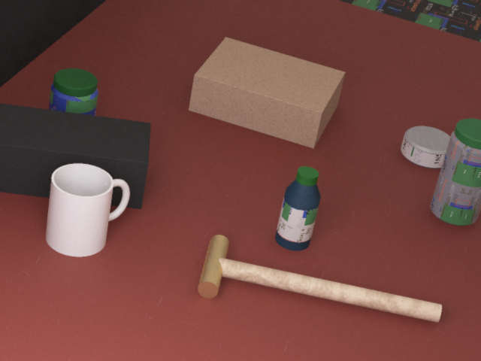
- Is the box at (267, 92) farther from the camera than the mug at (81, 215)? True or false?
- true
- Check the photo: how much farther is the spot at pixel (252, 1) than the spot at pixel (225, 83)? A rough figure will do.
- 0.5 metres
- is the hammer at (305, 285) further away than 0.7 metres from cam
True or false?
- true
- What's the range from the camera to the can at (425, 147)? A rough figure will do.
- 2.0 metres
- How much farther away does the spot at pixel (248, 167) sit than the spot at pixel (207, 263)? A rough figure will do.
- 0.3 metres
- How far is the spot at pixel (431, 143) from me, looking through this camera? A rough figure will do.
- 2.0 metres
